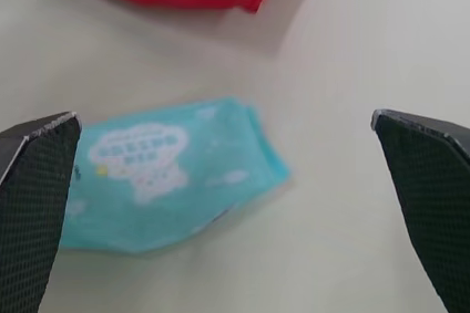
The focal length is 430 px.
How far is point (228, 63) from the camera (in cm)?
22.1
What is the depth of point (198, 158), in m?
0.17
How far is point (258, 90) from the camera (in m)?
0.21
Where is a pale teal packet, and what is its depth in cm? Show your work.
Position in the image: (162, 171)
Opposite edges: (153, 111), (182, 239)
Size in pixels = √((182 − 153)² + (239 − 111)²) = 131 px
Physical size ≈ 5.3 cm
Distance from the camera = focal length × physical size ÷ size in pixels = 430 × 5.3 ÷ 131 = 17.4 cm
